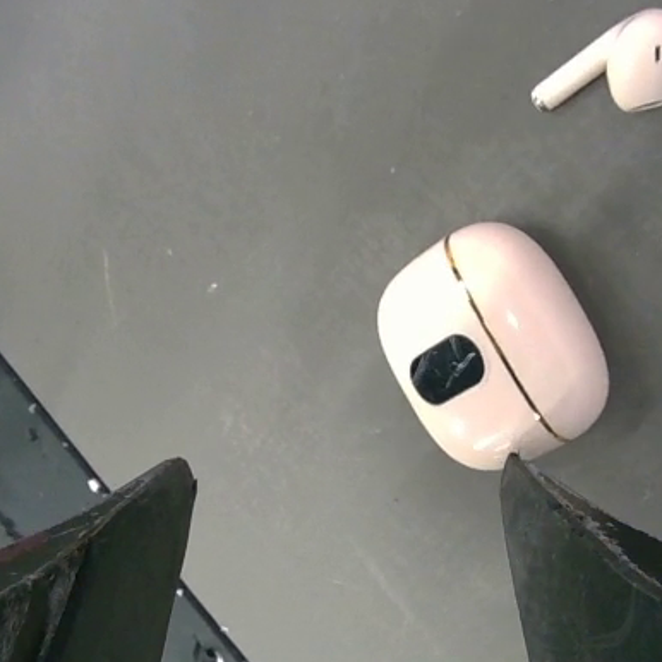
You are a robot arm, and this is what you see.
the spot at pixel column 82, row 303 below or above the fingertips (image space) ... above
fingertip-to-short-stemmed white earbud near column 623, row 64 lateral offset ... 5 centimetres right
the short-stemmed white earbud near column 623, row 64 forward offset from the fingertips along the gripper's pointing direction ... 5 centimetres
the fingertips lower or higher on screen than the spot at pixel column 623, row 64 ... lower
